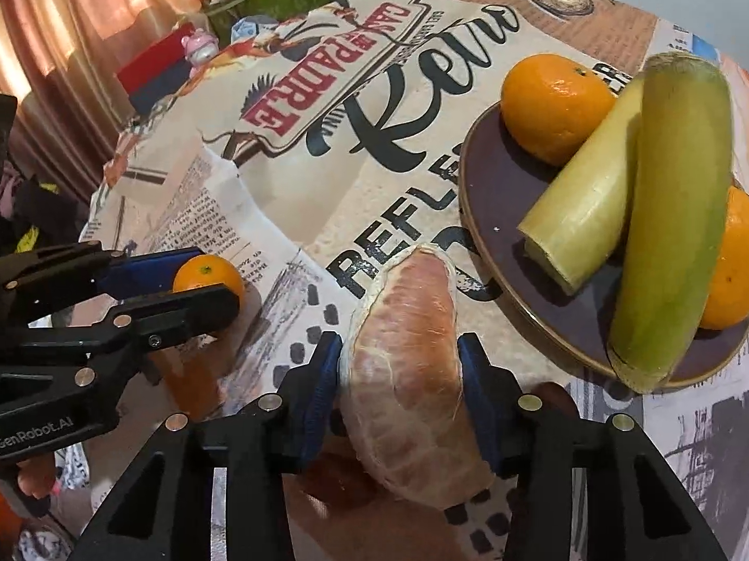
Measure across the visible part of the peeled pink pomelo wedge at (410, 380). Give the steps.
True size ≈ 4.1 cm
Edge pixels: (340, 393), (461, 371)
Apparent size = √((461 - 340)² + (393 - 371)²) = 123 px
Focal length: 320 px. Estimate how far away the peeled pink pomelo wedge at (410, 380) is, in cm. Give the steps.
Depth = focal length × true size / apparent size = 320 × 4.1 / 123 = 10.7 cm
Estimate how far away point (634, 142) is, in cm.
9.4
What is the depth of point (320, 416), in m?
0.082
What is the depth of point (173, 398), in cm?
11.3
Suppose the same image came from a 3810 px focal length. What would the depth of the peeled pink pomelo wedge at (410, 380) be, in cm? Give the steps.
Depth = focal length × true size / apparent size = 3810 × 4.1 / 123 = 127.0 cm
